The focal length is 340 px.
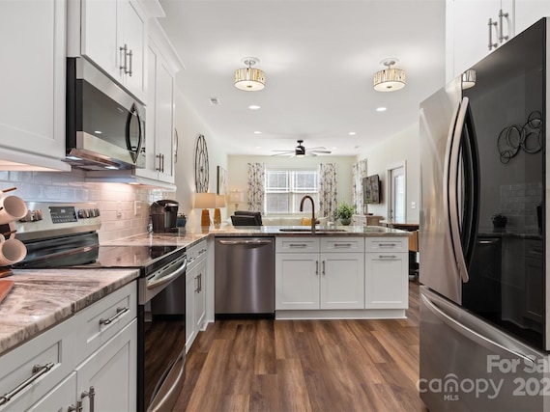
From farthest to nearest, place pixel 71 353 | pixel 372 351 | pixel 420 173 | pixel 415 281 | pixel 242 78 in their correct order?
pixel 415 281, pixel 242 78, pixel 372 351, pixel 420 173, pixel 71 353

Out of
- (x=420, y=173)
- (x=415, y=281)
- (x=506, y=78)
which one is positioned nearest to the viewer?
(x=506, y=78)

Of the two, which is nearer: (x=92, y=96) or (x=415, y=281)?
(x=92, y=96)

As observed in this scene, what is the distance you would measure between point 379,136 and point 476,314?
634 centimetres

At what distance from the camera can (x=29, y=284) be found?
3.71 feet

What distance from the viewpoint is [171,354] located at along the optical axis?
69.7 inches

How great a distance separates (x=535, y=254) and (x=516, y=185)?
0.77 ft

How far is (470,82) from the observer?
1363mm

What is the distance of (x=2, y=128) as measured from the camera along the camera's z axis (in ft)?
3.53

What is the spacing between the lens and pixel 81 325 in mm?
998

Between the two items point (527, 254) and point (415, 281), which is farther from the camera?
point (415, 281)

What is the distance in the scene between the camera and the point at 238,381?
216cm

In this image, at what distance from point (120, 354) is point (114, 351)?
0.20 feet

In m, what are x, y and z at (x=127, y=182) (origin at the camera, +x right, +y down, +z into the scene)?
(-0.96, -0.15, 2.18)

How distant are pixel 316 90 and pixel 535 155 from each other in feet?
11.6

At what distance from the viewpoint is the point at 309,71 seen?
3.69 metres

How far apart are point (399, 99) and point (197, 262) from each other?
3.63 metres

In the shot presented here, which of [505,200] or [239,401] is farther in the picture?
[239,401]

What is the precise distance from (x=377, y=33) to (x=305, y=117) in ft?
9.18

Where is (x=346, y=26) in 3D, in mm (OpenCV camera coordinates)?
(584, -1467, 2736)

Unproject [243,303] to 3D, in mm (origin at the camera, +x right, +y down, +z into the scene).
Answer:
(-319, 979, 3370)

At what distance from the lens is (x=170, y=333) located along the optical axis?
1.76 m

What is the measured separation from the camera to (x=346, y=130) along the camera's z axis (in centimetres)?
669
